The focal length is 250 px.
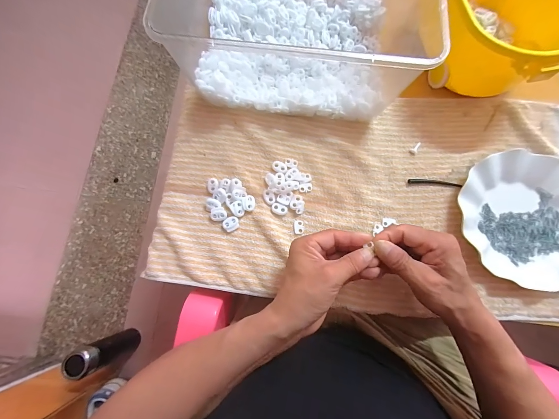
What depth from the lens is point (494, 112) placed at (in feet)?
1.280

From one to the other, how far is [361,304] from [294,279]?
11.5 centimetres

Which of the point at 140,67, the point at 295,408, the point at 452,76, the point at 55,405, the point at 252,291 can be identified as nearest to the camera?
the point at 295,408

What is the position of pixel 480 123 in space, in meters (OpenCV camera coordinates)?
(0.304, -0.131, 0.384)

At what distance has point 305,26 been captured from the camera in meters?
0.396

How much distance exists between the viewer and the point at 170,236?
343 millimetres

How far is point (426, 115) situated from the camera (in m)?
0.390

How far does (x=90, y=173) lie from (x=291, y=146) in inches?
34.58

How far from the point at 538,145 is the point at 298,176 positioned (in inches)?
14.09

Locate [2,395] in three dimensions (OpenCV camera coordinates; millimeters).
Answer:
(-598, 402, 544)

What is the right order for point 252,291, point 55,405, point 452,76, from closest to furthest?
point 252,291 → point 452,76 → point 55,405

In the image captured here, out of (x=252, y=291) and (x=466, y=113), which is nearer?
(x=252, y=291)

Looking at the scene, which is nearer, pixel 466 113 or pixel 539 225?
pixel 539 225

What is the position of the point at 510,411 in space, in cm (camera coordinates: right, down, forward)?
(23.4, 20.4, 25.6)

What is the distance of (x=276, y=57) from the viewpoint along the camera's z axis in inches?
15.51

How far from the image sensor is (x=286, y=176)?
0.362 m

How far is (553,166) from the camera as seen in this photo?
0.350 m

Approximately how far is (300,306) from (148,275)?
213 mm

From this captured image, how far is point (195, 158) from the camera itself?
37.3 centimetres

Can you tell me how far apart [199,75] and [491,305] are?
49.4 centimetres

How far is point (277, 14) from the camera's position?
15.40 inches

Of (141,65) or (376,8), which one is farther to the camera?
(141,65)

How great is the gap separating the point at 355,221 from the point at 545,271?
24.5 centimetres
